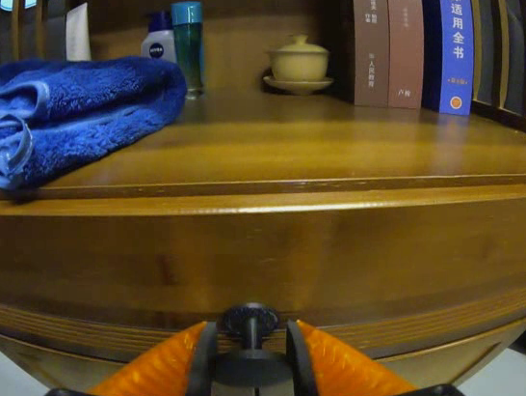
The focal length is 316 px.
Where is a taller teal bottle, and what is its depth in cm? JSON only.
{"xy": [188, 45], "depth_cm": 33.2}
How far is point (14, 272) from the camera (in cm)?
12.3
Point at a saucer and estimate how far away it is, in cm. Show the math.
Location: (299, 87)
Edges: (267, 84), (327, 86)
Size in the image = √((327 − 267)² + (86 − 84)²) = 60 px
Real size ≈ 6.9 cm
Distance from the camera = focal length × real size / size in the image = 316 × 6.9 / 60 = 36.3 cm
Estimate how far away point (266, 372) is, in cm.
10.4
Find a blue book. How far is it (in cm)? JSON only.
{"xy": [450, 20], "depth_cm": 21.8}
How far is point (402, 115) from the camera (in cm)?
24.7
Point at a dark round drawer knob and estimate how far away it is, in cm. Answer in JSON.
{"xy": [249, 320], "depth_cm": 12.5}
